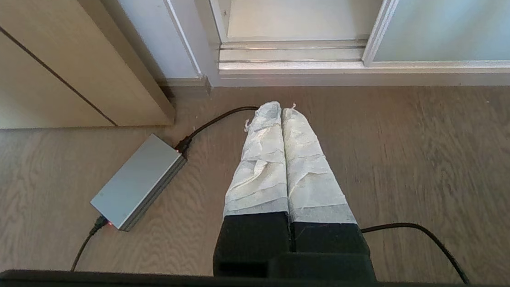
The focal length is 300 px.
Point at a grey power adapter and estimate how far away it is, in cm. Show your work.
Position in the image: (126, 196)
Endpoints: (107, 218), (170, 147)
Size in pixels = sqrt((170 - 107)^2 + (218 - 147)^2) = 95 px
True size ≈ 20.4 cm
Distance from the camera = focal length * true size / size in pixels = 300 * 20.4 / 95 = 64.4 cm
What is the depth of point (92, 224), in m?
0.705
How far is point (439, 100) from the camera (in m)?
0.770
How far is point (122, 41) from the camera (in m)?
0.517
